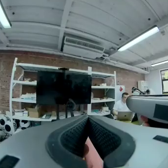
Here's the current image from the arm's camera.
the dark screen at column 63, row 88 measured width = 73.5 cm.
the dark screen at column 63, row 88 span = 120.4 cm.
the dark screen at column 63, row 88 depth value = 153.0 cm.
